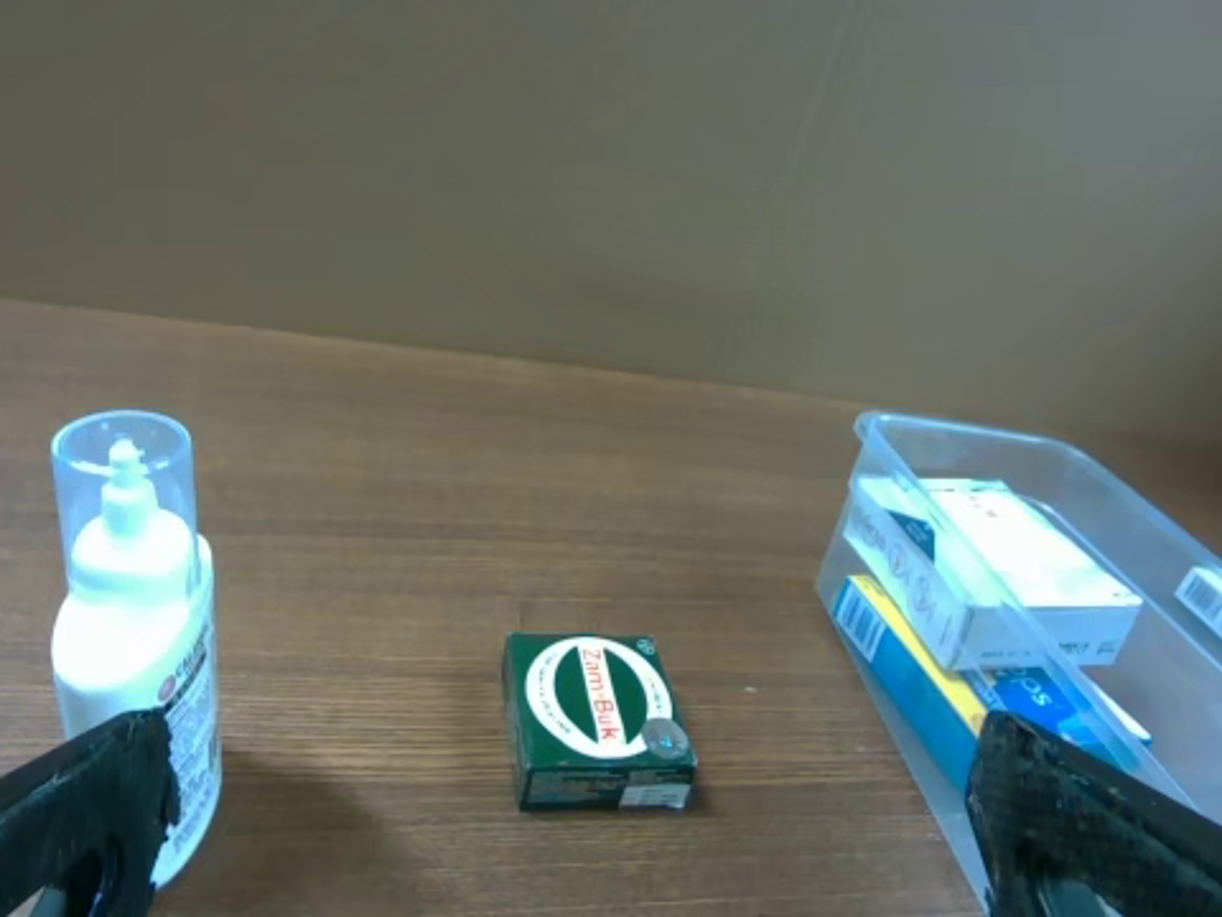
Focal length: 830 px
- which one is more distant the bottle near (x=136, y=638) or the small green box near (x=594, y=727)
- the small green box
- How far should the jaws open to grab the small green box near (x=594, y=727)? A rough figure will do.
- 6cm
